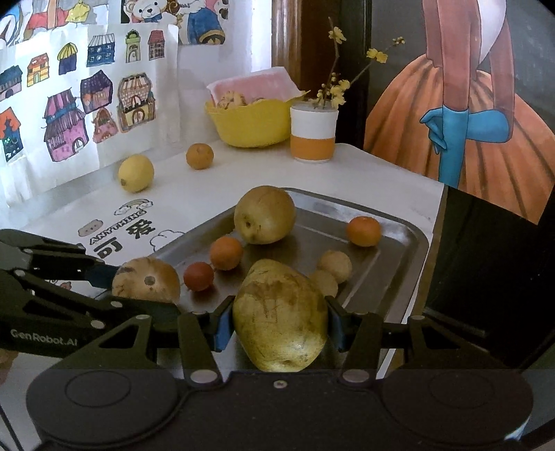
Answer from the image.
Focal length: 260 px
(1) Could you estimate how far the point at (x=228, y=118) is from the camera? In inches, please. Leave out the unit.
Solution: 16.6
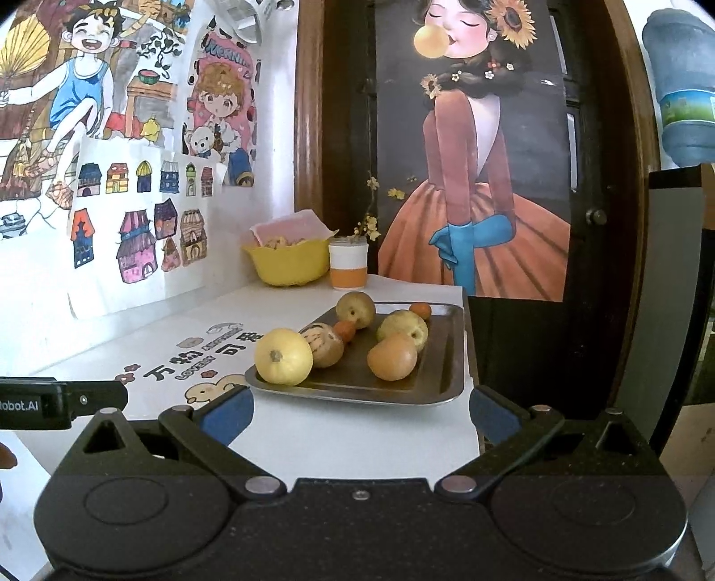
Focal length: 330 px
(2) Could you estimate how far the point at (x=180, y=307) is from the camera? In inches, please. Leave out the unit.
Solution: 21.5
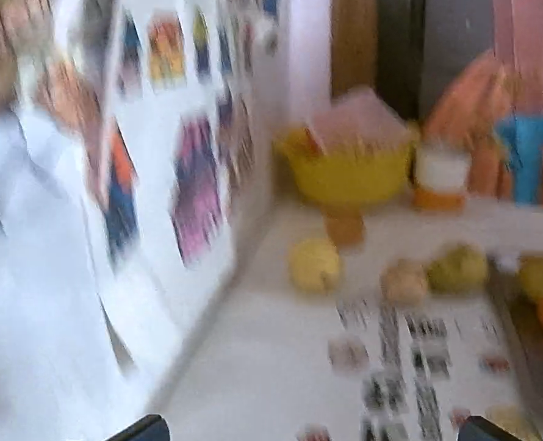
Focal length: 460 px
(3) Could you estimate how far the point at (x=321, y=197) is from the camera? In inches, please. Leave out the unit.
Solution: 25.1
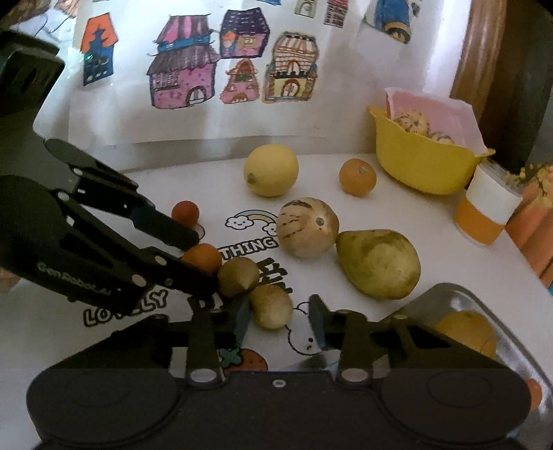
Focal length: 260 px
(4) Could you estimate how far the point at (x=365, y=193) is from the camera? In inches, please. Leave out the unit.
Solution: 11.9
